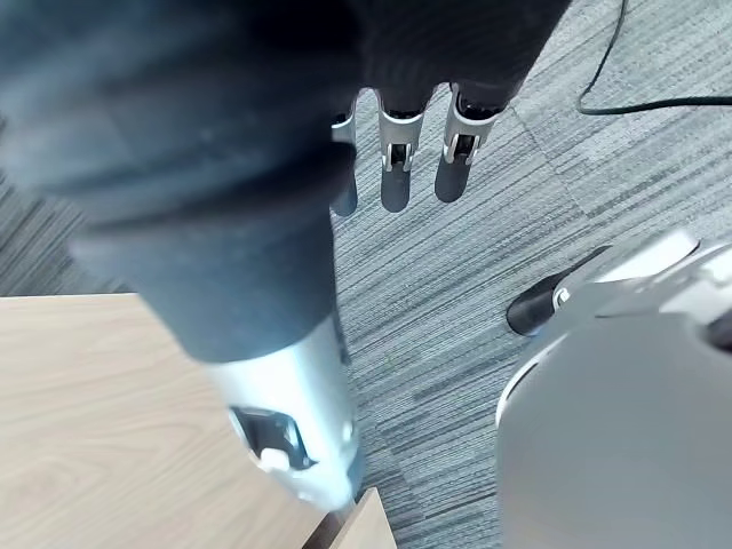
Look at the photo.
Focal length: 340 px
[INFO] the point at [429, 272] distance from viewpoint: 615 mm
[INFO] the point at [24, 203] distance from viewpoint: 994 mm
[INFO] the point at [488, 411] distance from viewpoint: 583 mm
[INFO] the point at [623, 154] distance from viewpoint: 504 mm
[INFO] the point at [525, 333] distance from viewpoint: 547 mm
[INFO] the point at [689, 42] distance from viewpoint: 471 mm
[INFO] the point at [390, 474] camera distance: 648 mm
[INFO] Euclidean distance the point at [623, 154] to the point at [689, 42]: 172 mm
